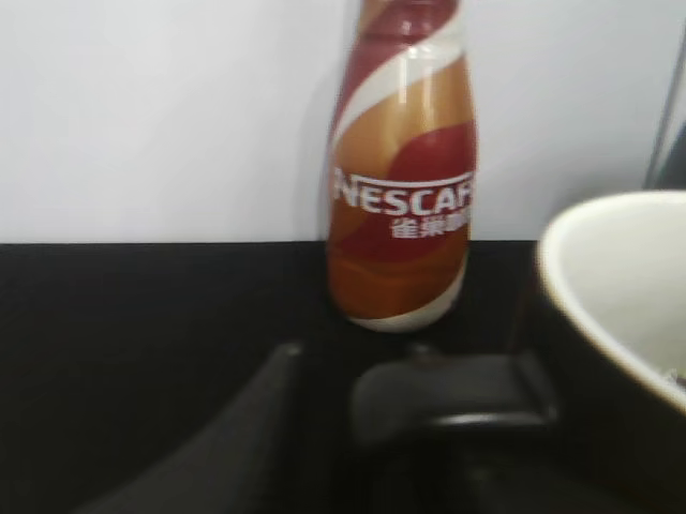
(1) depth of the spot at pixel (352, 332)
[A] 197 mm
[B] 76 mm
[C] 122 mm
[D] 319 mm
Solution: A
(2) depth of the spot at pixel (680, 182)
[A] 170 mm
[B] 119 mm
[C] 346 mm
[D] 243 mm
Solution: A
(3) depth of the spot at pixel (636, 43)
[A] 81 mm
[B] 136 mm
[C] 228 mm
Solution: C
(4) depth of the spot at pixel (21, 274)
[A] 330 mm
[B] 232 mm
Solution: B
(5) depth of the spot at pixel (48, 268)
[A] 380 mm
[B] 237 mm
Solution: B
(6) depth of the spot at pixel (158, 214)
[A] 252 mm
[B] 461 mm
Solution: A
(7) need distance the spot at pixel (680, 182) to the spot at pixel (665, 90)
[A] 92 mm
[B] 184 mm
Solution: A
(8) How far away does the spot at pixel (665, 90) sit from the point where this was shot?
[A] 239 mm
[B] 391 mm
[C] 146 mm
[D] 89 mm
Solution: A
